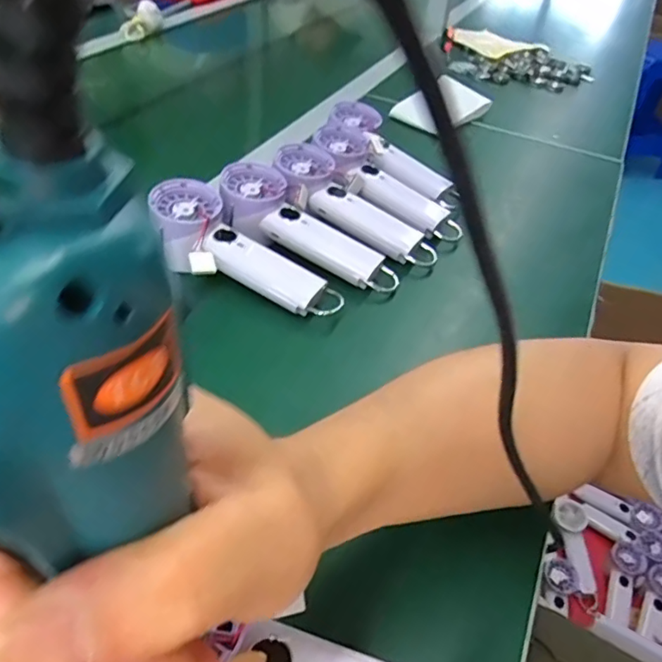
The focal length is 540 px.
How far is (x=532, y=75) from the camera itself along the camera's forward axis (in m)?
0.992

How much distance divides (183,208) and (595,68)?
961 millimetres

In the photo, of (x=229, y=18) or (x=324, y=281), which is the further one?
(x=229, y=18)

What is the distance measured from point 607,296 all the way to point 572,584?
55.7cm

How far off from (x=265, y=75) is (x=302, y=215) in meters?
1.263

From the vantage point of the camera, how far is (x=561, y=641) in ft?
1.442

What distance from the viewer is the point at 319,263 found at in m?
0.516

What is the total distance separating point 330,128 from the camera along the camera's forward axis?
0.626 metres

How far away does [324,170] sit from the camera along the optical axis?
1.864 feet

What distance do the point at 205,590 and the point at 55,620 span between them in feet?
0.087

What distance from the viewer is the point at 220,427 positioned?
149mm

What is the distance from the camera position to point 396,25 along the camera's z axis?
2592 mm

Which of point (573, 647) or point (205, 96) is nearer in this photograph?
point (573, 647)

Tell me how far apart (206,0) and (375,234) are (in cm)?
100.9

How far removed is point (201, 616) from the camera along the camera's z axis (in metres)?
0.105

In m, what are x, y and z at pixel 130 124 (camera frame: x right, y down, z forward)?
(-0.550, -0.567, 1.478)

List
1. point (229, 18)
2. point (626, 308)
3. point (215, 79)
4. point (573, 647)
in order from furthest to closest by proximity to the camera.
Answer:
1. point (215, 79)
2. point (229, 18)
3. point (626, 308)
4. point (573, 647)

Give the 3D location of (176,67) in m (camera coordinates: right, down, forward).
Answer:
(-0.425, -0.725, 1.479)

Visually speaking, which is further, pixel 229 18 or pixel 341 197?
pixel 229 18

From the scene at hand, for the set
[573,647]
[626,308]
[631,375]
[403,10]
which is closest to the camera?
[631,375]

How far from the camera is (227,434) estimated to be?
5.89 inches

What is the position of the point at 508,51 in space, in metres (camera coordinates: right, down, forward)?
(0.339, -0.534, 1.030)

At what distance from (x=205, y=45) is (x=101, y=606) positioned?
159.3cm
